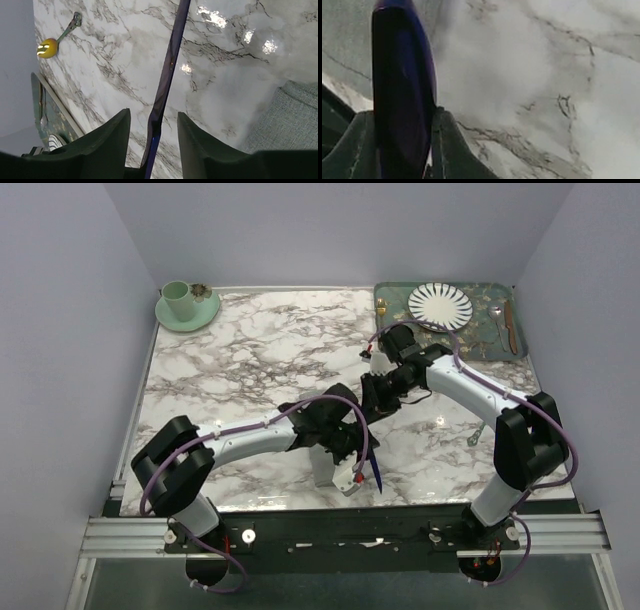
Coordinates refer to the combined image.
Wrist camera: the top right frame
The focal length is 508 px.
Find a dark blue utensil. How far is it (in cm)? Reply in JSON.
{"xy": [403, 65], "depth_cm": 13.3}
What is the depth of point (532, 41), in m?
0.23
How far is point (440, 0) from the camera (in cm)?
24.3
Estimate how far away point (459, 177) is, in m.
0.09
